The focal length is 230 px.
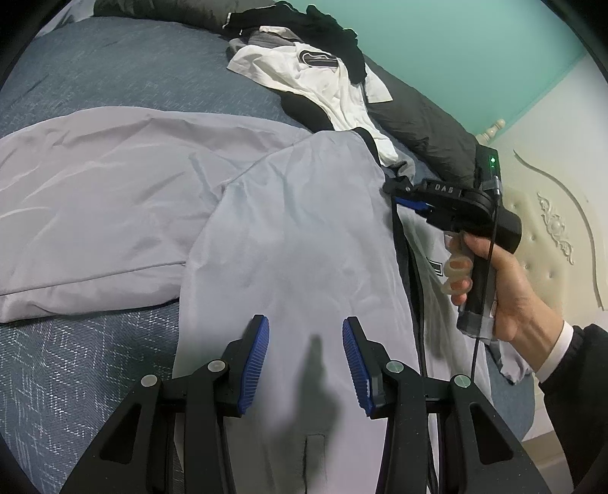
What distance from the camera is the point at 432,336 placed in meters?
0.251

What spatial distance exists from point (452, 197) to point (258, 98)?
309 mm

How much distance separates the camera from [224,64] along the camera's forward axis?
327 mm

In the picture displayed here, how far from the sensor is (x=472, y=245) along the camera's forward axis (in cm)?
19.5

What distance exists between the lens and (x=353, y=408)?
0.139 meters

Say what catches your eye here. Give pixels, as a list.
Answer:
- sleeve [95,212]

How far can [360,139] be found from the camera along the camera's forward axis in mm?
306

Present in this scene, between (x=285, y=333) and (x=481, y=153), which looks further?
(x=481, y=153)

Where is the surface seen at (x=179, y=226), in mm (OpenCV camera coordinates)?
(-73, -19, 122)

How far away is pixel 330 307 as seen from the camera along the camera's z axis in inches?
6.36

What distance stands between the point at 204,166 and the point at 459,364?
38.6 cm

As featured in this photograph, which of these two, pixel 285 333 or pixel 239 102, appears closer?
pixel 285 333

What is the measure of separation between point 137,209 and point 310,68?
1.651ft

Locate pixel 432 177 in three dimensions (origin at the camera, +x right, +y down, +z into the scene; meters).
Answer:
(0.515, -0.327, 0.807)

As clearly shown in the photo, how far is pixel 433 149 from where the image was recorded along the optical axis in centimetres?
78.2

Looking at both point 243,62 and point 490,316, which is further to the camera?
point 243,62

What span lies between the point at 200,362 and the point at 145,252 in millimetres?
64

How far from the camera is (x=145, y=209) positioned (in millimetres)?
112
